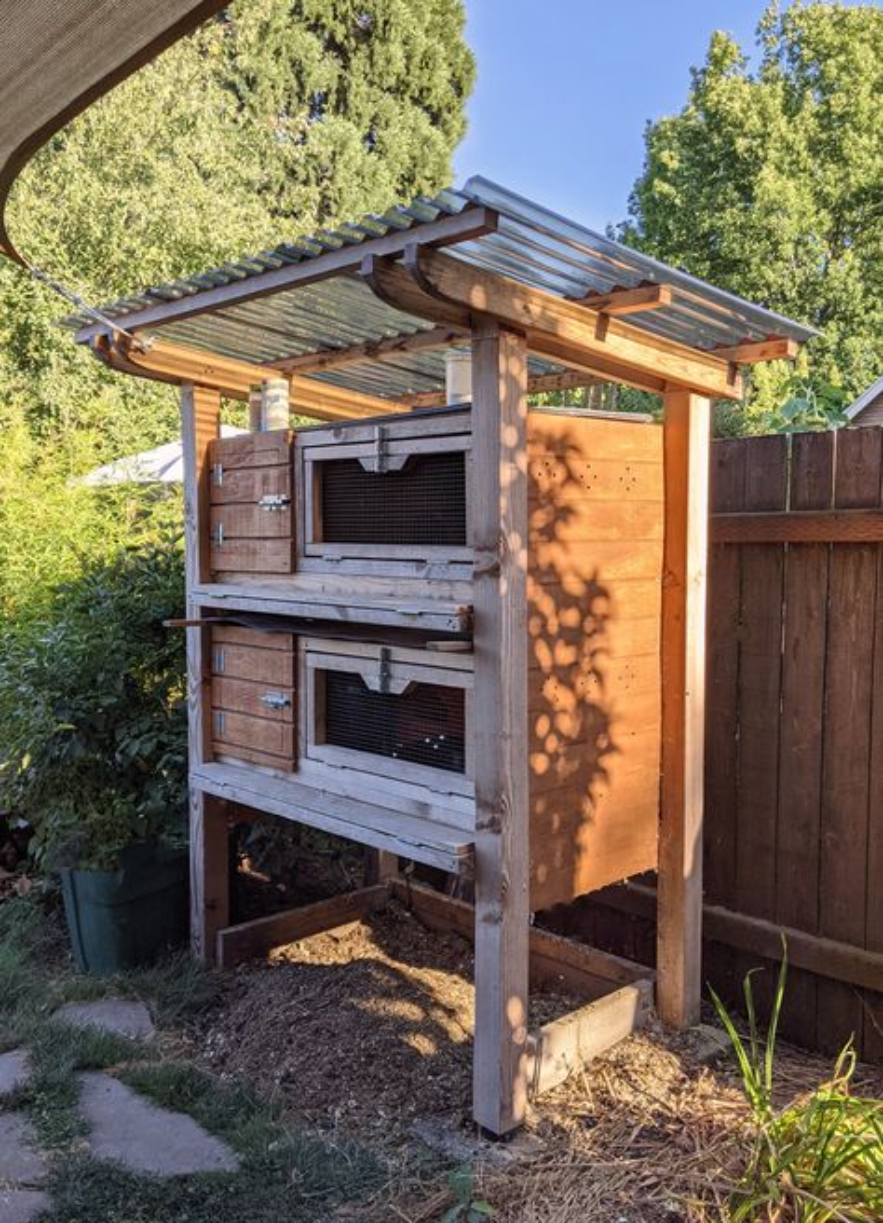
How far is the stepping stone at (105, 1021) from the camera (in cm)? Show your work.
Opposite edges: (59, 1010), (155, 1029)
True span ≈ 31.6 cm
Apparent span = √((155 − 59)² + (1029 − 1010)²) = 98 px
Focal length ≈ 1010 px
Distance = focal length × true span ÷ apparent span = 1010 × 31.6 ÷ 98 = 325.7 cm
